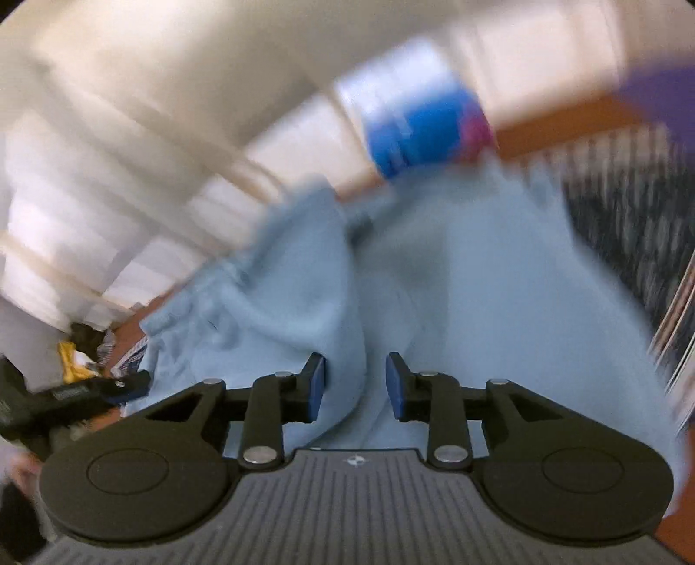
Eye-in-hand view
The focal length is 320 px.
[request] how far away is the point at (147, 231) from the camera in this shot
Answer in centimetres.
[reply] 47.4 cm.
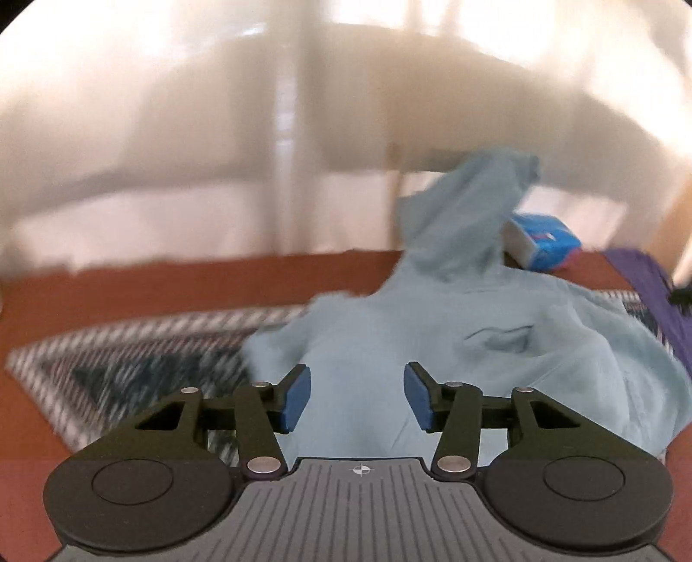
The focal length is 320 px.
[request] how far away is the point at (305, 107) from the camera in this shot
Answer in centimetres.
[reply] 34.4 cm.
